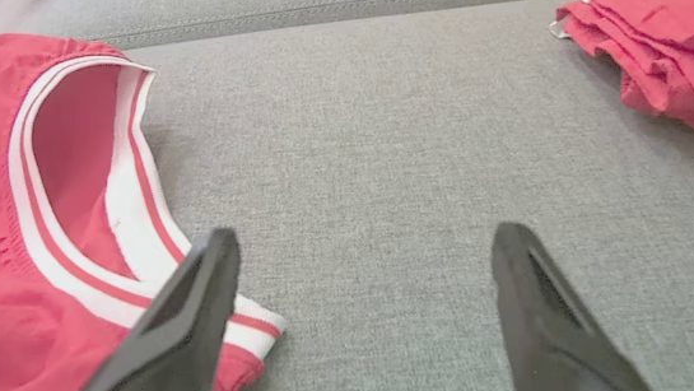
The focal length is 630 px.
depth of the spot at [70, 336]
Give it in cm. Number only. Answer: 19.3
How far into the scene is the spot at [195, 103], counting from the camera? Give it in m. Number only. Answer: 0.324
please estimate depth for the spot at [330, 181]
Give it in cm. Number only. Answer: 25.7
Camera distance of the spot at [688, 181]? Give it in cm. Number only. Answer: 23.8
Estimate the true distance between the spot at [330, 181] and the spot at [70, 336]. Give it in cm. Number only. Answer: 11.2
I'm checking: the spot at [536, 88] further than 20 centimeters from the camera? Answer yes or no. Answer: yes
